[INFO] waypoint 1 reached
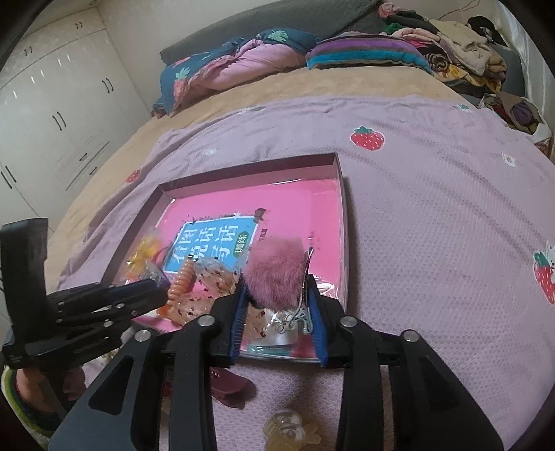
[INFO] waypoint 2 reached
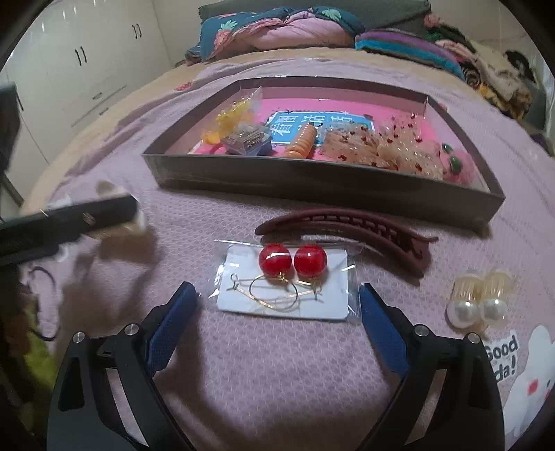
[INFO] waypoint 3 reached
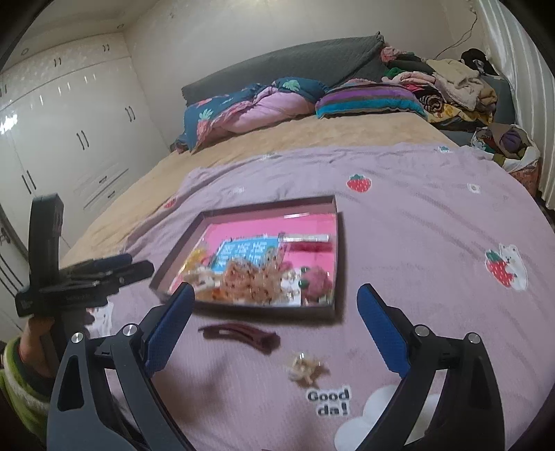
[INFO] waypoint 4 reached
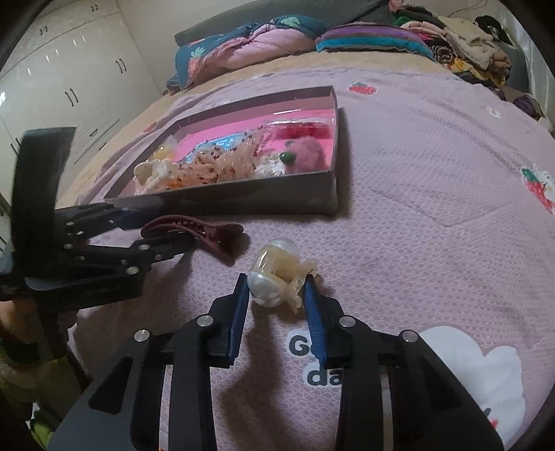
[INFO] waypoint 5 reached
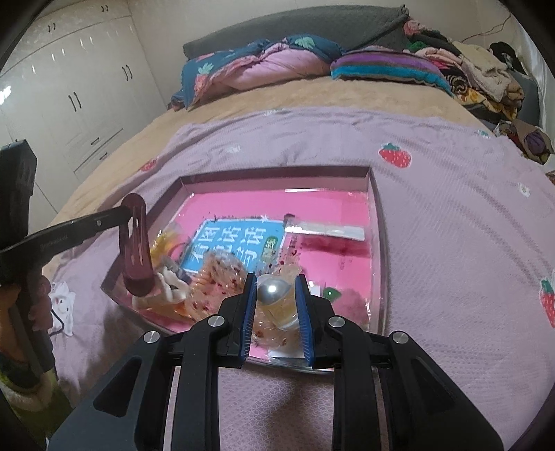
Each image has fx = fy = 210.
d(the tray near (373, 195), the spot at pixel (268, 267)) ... 5.4 in
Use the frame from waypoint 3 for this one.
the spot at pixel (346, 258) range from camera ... 11.7 in
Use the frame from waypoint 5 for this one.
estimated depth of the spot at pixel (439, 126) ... 13.7 in
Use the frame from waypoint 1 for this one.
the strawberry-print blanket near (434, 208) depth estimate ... 7.3 in
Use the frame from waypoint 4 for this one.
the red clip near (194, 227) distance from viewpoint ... 6.0 in
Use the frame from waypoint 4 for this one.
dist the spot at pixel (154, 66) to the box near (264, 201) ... 121.3 in
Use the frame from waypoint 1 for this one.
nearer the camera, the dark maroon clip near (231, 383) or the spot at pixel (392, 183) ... the dark maroon clip near (231, 383)
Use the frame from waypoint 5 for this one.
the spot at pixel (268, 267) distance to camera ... 8.3 in
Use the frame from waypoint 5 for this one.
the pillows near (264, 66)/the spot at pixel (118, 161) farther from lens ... the pillows near (264, 66)
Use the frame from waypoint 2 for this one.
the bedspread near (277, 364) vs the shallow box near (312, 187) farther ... the shallow box
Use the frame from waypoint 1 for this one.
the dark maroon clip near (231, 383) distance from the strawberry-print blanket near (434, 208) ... 10.1 in
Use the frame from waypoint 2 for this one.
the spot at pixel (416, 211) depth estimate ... 4.8 in
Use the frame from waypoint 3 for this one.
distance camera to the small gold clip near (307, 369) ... 6.9 in
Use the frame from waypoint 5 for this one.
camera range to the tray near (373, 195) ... 8.5 in
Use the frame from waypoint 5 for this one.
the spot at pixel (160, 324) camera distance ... 7.2 in
